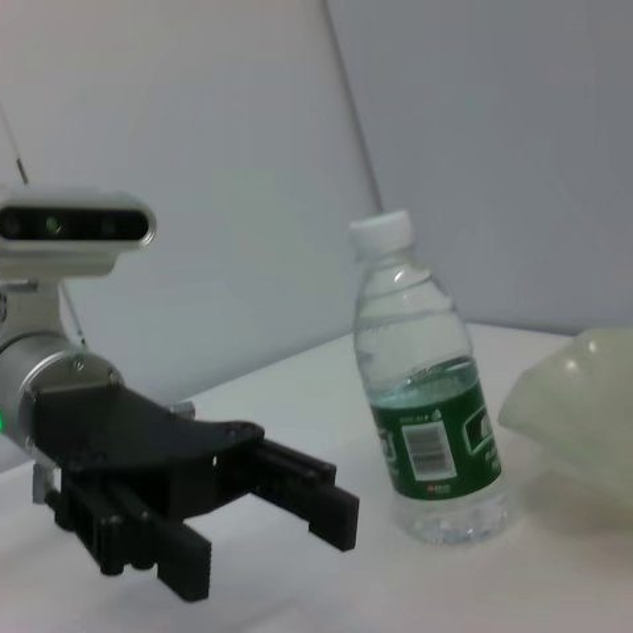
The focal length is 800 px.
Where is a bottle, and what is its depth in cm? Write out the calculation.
Location: (426, 396)
Opposite edges: (380, 217), (460, 539)
Apparent size = √((460 − 380)² + (539 − 217)²) = 332 px
Actual size ≈ 17.3 cm
Depth = focal length × actual size ÷ apparent size = 800 × 17.3 ÷ 332 = 41.7 cm
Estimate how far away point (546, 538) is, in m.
0.41
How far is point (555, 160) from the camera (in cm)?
64.5
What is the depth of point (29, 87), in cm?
77.8
